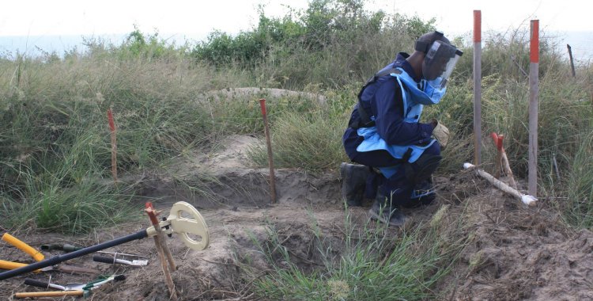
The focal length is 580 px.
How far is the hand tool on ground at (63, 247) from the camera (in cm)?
366.8
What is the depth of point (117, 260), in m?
3.545
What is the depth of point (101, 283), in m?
3.338
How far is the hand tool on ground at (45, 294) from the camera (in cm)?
321.3
